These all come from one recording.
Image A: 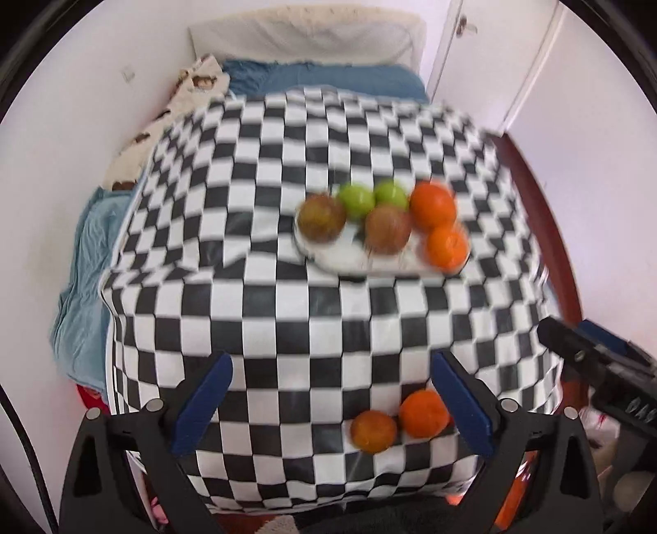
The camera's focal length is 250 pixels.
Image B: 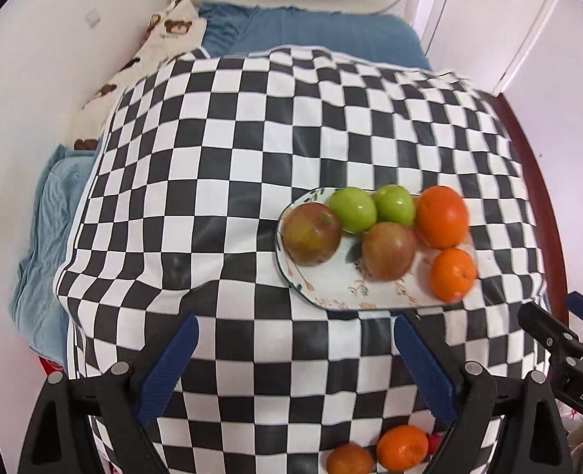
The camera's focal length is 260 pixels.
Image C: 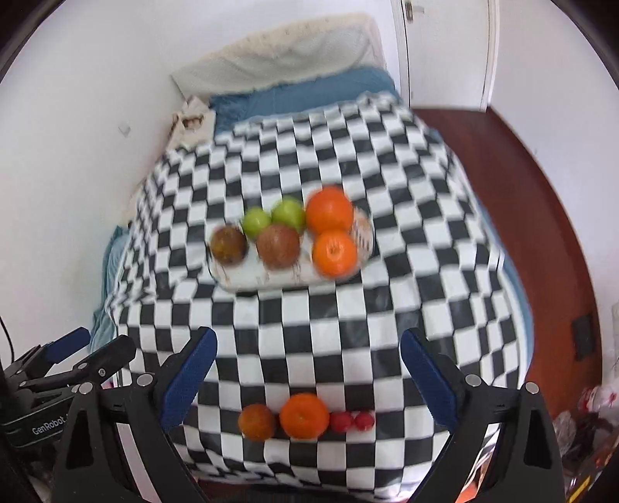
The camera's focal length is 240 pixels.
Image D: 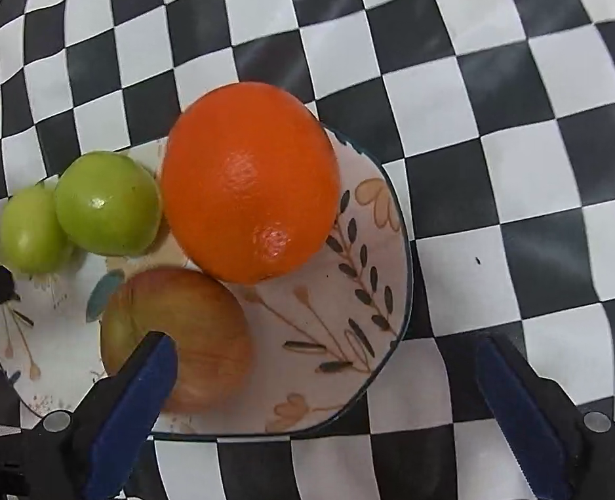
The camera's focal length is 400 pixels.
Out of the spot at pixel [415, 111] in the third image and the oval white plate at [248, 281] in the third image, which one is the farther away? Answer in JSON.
{"estimate": "spot at pixel [415, 111] in the third image"}

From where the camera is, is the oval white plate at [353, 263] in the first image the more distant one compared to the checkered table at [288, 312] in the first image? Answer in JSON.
{"estimate": true}

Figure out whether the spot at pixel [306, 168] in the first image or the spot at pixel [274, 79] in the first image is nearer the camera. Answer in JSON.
{"estimate": "spot at pixel [306, 168] in the first image"}

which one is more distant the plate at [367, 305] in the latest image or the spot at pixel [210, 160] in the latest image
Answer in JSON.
{"estimate": "plate at [367, 305] in the latest image"}

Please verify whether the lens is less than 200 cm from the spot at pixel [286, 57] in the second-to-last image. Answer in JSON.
{"estimate": true}

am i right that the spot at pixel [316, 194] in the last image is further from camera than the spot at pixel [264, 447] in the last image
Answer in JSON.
{"estimate": false}

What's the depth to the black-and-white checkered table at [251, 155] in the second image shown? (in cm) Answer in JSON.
{"estimate_cm": 31.2}

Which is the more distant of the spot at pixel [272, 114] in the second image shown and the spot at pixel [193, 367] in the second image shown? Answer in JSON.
{"estimate": "spot at pixel [272, 114] in the second image shown"}

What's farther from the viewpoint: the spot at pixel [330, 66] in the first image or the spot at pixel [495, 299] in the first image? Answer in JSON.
{"estimate": "spot at pixel [330, 66] in the first image"}

